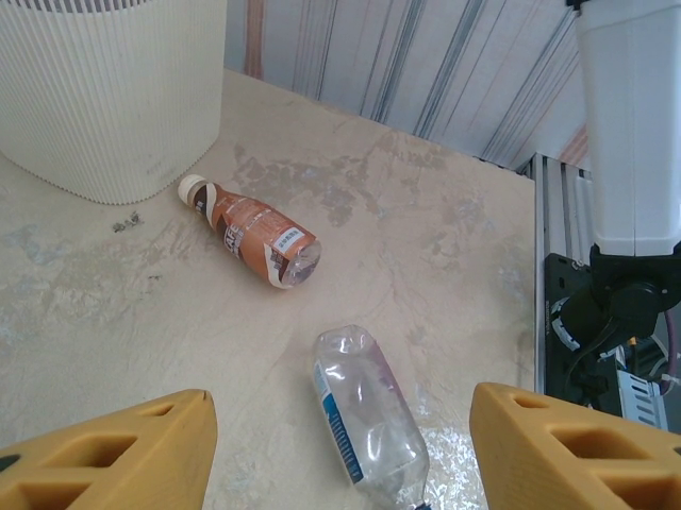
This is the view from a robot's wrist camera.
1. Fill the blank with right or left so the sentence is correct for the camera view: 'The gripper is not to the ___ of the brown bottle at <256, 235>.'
left
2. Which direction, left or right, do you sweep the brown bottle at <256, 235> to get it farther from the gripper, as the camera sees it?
left
